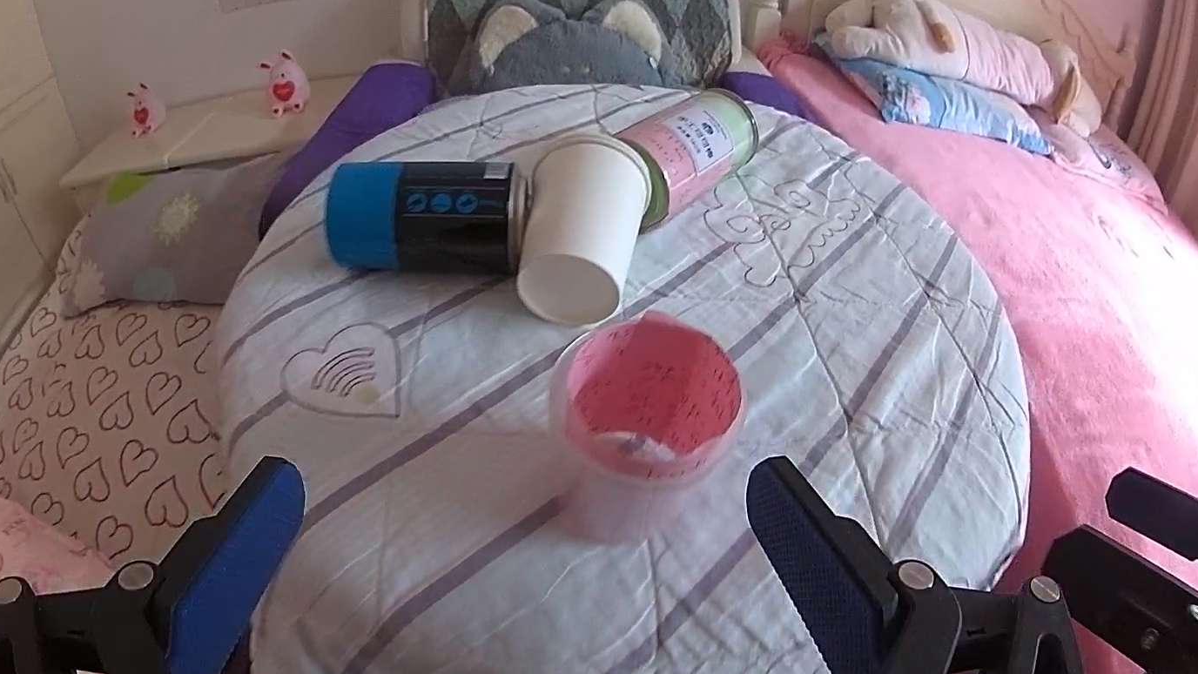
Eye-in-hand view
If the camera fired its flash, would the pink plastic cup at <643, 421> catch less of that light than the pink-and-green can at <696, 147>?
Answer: no
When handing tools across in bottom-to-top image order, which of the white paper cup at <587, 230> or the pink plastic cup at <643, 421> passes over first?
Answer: the pink plastic cup
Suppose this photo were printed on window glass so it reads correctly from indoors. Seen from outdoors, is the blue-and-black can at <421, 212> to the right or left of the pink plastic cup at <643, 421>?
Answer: right
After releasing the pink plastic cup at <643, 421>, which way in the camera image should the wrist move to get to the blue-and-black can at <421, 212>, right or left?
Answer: left
